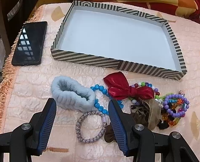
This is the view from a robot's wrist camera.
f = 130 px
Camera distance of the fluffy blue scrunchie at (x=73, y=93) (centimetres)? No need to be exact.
Maybe 21 centimetres.
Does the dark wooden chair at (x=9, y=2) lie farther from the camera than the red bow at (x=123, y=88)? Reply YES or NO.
YES
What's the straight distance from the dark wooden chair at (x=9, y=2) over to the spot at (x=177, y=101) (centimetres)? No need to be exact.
I get 57 centimetres.
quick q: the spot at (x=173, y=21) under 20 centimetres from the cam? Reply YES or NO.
NO
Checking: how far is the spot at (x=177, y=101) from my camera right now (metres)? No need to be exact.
It's roughly 0.26 metres from the lens.
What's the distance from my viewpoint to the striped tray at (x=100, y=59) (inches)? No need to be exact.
About 10 inches from the camera.
